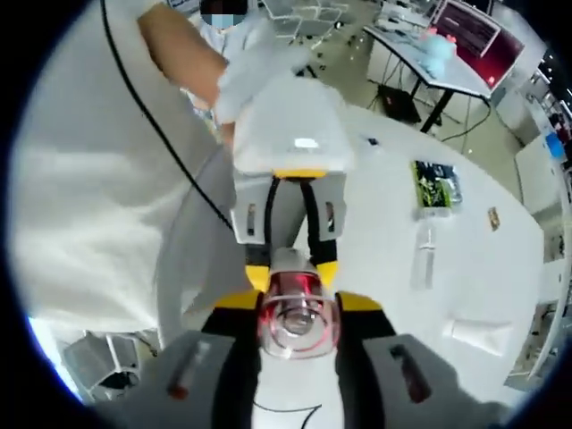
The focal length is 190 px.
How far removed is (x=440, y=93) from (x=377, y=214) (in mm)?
1957

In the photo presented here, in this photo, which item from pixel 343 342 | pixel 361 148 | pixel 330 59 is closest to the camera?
pixel 343 342

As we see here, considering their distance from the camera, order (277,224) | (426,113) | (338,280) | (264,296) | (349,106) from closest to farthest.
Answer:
(264,296)
(338,280)
(277,224)
(349,106)
(426,113)

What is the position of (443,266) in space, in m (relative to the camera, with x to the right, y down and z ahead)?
(0.305, 0.121, 0.293)

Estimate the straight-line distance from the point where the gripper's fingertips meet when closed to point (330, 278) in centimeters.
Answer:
4.4

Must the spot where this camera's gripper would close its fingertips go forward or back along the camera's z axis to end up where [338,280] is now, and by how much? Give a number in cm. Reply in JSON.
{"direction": "forward", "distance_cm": 17.4}

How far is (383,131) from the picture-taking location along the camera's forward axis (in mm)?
392

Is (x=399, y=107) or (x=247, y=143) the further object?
(x=399, y=107)

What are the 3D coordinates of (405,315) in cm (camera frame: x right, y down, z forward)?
(20.4, 20.4, 27.3)

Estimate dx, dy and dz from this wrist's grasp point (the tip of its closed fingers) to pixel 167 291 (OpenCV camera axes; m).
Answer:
(-0.176, 0.049, 0.048)

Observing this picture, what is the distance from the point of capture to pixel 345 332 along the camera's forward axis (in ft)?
0.226

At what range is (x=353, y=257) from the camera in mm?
312

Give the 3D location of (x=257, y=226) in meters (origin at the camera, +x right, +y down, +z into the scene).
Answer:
(-0.033, 0.014, 0.148)

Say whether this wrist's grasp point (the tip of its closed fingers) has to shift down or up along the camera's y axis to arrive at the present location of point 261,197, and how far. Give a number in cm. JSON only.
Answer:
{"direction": "up", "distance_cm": 6.4}

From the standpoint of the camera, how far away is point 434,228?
1.046ft

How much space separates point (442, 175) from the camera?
351 mm

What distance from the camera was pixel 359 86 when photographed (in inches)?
57.03

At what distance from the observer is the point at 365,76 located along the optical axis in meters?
1.508

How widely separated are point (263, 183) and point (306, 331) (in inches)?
4.25

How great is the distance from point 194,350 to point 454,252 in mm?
461

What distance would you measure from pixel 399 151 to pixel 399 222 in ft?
0.562

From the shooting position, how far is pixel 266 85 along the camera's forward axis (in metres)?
0.076

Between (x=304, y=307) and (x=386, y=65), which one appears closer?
(x=304, y=307)

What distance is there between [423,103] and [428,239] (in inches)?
75.39

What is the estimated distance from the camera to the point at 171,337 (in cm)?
16.1

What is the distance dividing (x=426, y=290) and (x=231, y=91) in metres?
0.418

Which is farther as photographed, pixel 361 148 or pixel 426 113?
pixel 426 113
